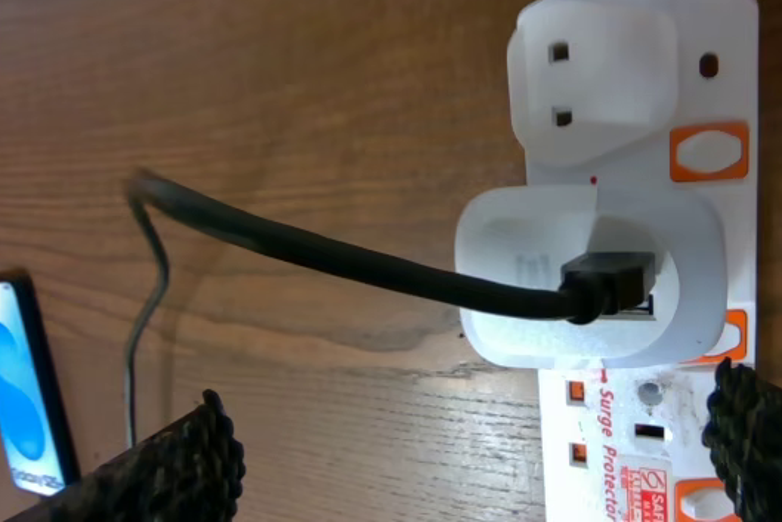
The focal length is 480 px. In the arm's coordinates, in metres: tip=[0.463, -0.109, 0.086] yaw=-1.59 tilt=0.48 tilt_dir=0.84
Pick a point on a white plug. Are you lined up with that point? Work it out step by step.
White plug: pixel (593, 48)
Spot straight below the gripper: (508, 365)
Gap right in the picture ≈ 0.017 m
Gap up in the picture ≈ 0.088 m
Picture right, in the arm's axes = (cos(yaw), sin(yaw)) = (cos(-1.59), sin(-1.59)) = (-0.019, -1.000)
Picture up, in the arm's axes = (-sin(yaw), cos(yaw)) = (1.000, -0.019)
Move = gap right · picture right + gap up · picture up = 0.017 · (-0.019, -1.000) + 0.088 · (1.000, -0.019) = (0.088, -0.019) m
New position = tip + move = (0.463, -0.109) + (0.088, -0.019) = (0.551, -0.128) m
Length of the move = √(0.088² + (-0.019)²) = 0.090 m
Lined up (within 0.02 m)? 0.090 ≥ 0.02, so no
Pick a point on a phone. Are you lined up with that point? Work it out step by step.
Phone: pixel (21, 374)
Spot straight below the gripper: (508, 365)
Gap right in the picture ≈ -0.356 m
Gap up in the picture ≈ -0.078 m
Picture right, in the arm's axes = (cos(yaw), sin(yaw)) = (cos(-1.59), sin(-1.59)) = (-0.019, -1.000)
Picture up, in the arm's axes = (-sin(yaw), cos(yaw)) = (1.000, -0.019)
Move = gap right · picture right + gap up · picture up = -0.356 · (-0.019, -1.000) + (-0.078) · (1.000, -0.019) = (-0.071, 0.357) m
New position = tip + move = (0.463, -0.109) + (-0.071, 0.357) = (0.392, 0.248) m
Length of the move = √((-0.071)² + 0.357²) = 0.364 m
Lined up (within 0.02 m)? 0.364 ≥ 0.02, so no
